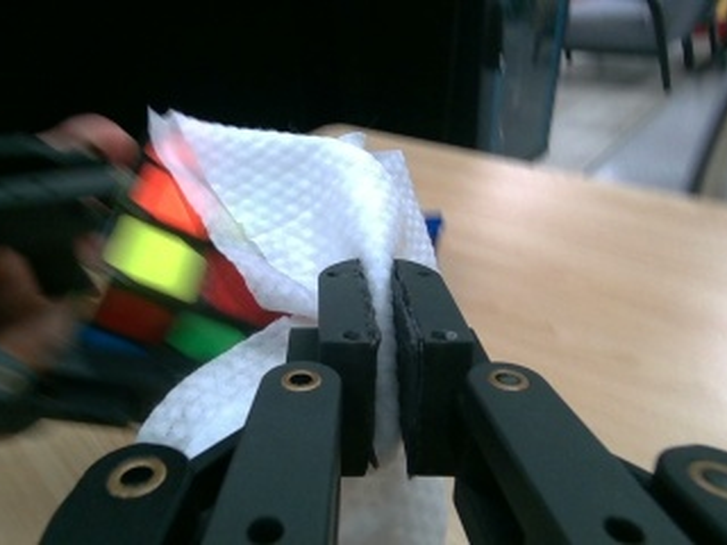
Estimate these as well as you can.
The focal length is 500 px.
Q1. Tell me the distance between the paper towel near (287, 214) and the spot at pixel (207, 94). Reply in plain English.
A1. Measured point to point, the paper towel near (287, 214) and the spot at pixel (207, 94) are 121.8 centimeters apart.

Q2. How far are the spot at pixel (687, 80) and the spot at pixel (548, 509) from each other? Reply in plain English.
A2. The distance separating the spot at pixel (687, 80) and the spot at pixel (548, 509) is roughly 359.2 centimeters.

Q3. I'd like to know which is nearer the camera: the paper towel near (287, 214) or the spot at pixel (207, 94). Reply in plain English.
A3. Of the paper towel near (287, 214) and the spot at pixel (207, 94), the camera is closer to the paper towel near (287, 214).

